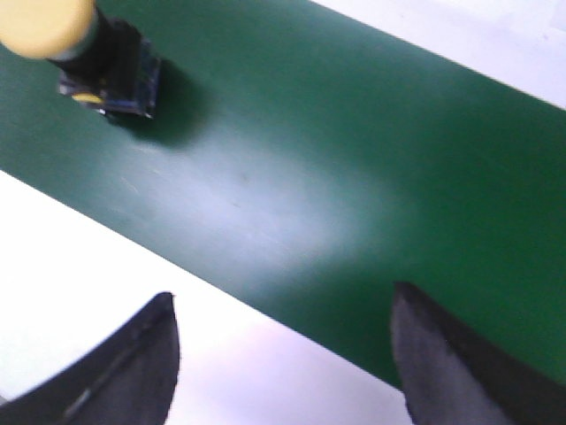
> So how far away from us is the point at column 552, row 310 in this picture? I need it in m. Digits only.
0.194
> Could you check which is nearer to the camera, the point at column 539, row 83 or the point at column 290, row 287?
point at column 290, row 287
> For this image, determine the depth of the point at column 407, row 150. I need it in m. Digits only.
0.210
